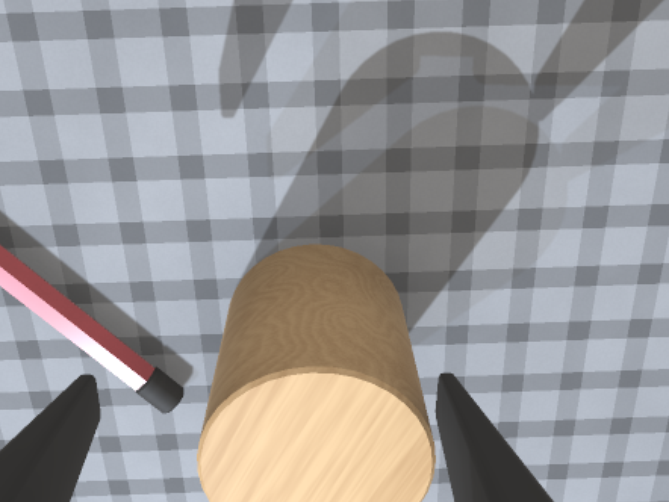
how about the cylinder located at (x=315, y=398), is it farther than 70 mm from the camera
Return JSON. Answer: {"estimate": true}
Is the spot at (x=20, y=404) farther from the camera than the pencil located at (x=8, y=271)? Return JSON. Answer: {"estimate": true}
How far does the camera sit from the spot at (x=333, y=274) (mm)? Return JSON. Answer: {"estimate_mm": 199}
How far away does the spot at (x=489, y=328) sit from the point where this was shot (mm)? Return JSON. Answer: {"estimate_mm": 232}
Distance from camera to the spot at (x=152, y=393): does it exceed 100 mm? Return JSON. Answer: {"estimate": true}
